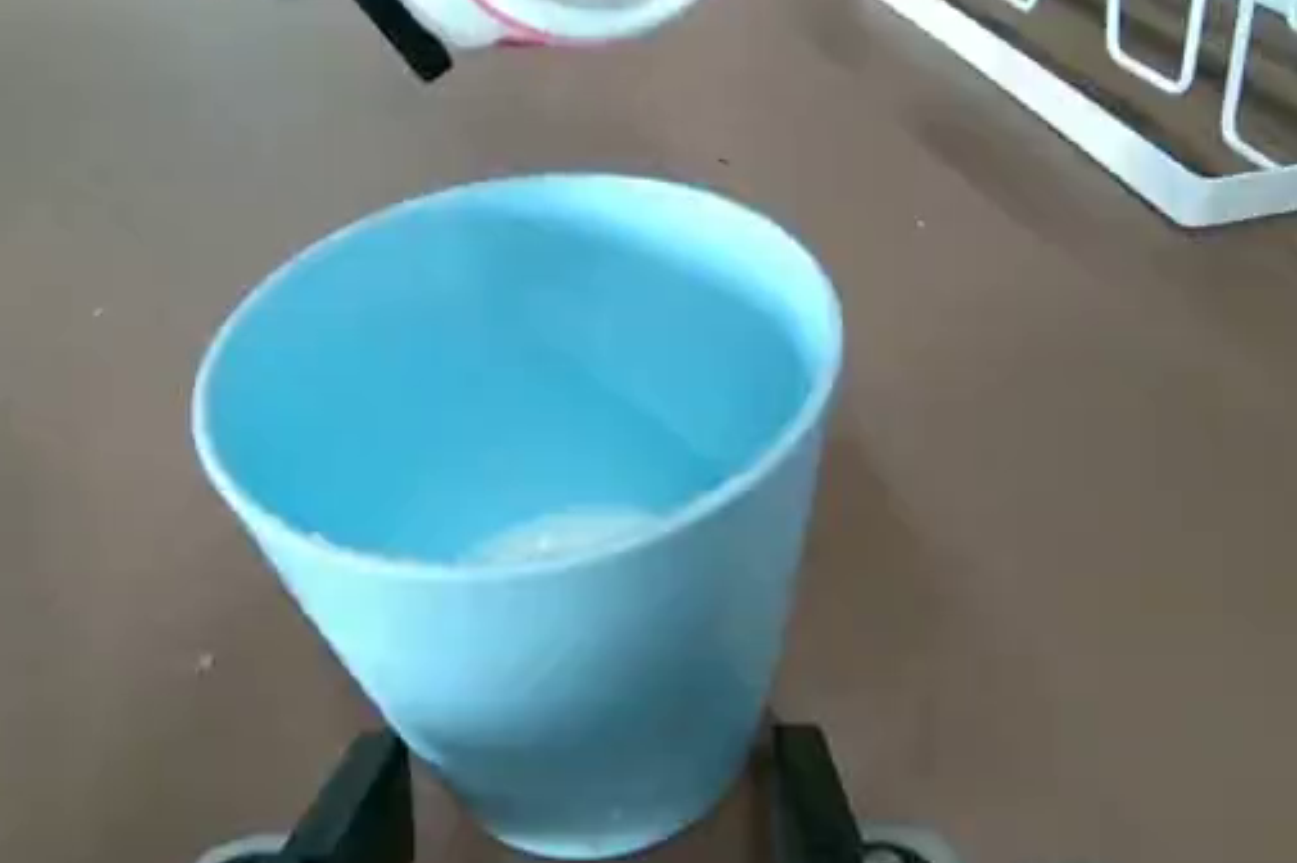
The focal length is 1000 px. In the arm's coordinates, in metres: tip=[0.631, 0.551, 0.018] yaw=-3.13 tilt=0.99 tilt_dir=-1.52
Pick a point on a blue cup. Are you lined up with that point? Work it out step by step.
Blue cup: at (507, 427)
Going straight down, the gripper lands at: (603, 795)
Gap right in the image ≈ -0.012 m
Gap up in the image ≈ 0.039 m
Image right, in the arm's axes = (cos(yaw), sin(yaw)) = (cos(-3.13), sin(-3.13)) = (-1.000, -0.012)
Image up, in the arm's axes = (-sin(yaw), cos(yaw)) = (0.012, -1.000)
Move = gap right × image right + gap up × image up = -0.012 × (-1.000, -0.012) + 0.039 × (0.012, -1.000) = (0.012, -0.039) m
Target = tip + move = (0.631, 0.551) + (0.012, -0.039) = (0.643, 0.512) m
Distance to move = √(0.012² + (-0.039)²) = 0.041 m
Lined up (within 0.02 m)? 0.041 ≥ 0.02, so no
